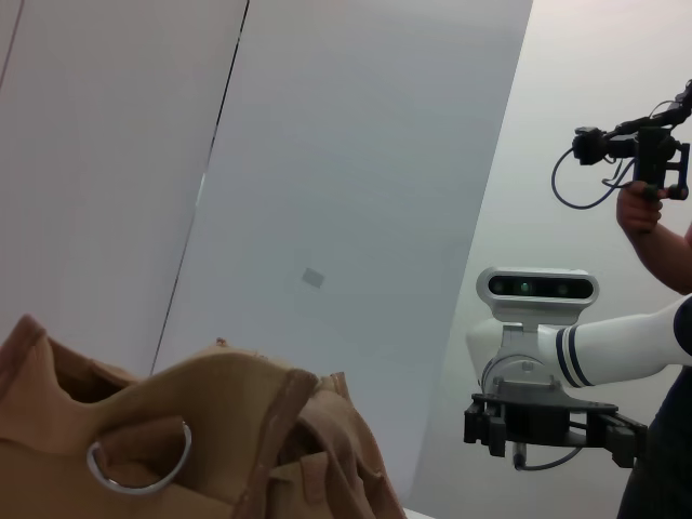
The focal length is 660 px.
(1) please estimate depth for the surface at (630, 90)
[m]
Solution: 2.09 meters.
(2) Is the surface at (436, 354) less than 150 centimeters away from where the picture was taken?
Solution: Yes.
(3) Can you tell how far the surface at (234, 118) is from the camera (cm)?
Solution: 99 centimeters.
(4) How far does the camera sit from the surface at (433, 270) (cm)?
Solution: 92 centimeters.
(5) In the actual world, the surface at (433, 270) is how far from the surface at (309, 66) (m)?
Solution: 0.35 meters.
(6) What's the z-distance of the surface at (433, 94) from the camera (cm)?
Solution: 92 centimeters.
